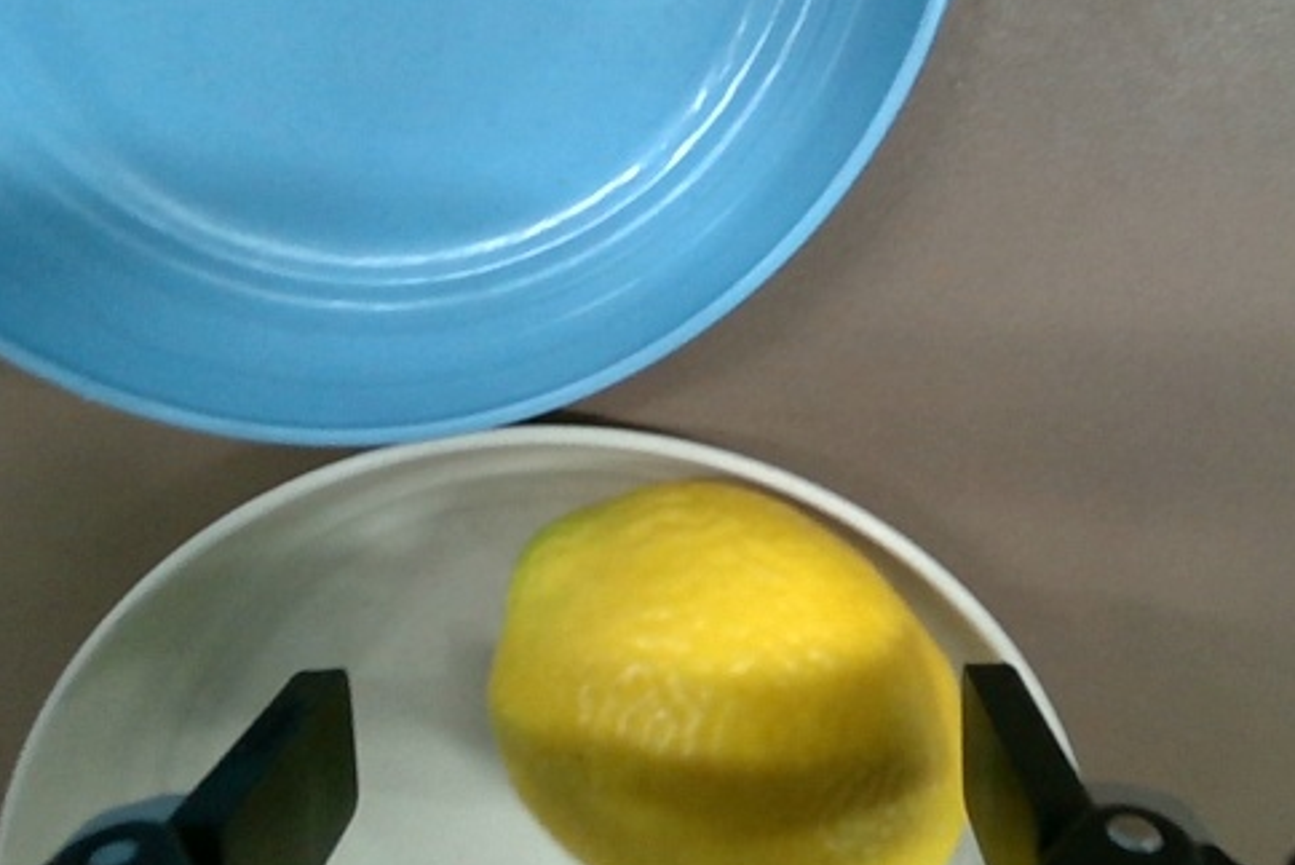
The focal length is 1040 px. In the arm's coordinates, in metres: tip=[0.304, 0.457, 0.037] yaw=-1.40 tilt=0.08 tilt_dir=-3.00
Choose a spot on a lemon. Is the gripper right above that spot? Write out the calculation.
Lemon: pixel (726, 708)
Spot straight below the gripper: (661, 681)
Error right in the picture ≈ 0.010 m
Error up in the picture ≈ 0.001 m
Picture right, in the arm's axes = (cos(yaw), sin(yaw)) = (cos(-1.40), sin(-1.40)) = (0.170, -0.985)
Picture up, in the arm's axes = (-sin(yaw), cos(yaw)) = (0.985, 0.170)
Move = error right × picture right + error up × picture up = 0.010 × (0.170, -0.985) + 0.001 × (0.985, 0.170) = (0.003, -0.010) m
Target = tip + move = (0.304, 0.457) + (0.003, -0.010) = (0.307, 0.447) m
Length of the move = √(0.003² + (-0.010)²) = 0.010 m
Lined up (within 0.02 m)? 0.010 < 0.02, so yes
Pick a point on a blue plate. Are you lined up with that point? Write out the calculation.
Blue plate: pixel (375, 44)
Spot straight below the gripper: (661, 681)
Error right in the picture ≈ -0.046 m
Error up in the picture ≈ 0.100 m
Picture right, in the arm's axes = (cos(yaw), sin(yaw)) = (cos(-1.40), sin(-1.40)) = (0.170, -0.985)
Picture up, in the arm's axes = (-sin(yaw), cos(yaw)) = (0.985, 0.170)
Move = error right × picture right + error up × picture up = -0.046 × (0.170, -0.985) + 0.100 × (0.985, 0.170) = (0.091, 0.062) m
Target = tip + move = (0.304, 0.457) + (0.091, 0.062) = (0.395, 0.519) m
Length of the move = √(0.091² + 0.062²) = 0.110 m
Lined up (within 0.02 m)? 0.110 ≥ 0.02, so no
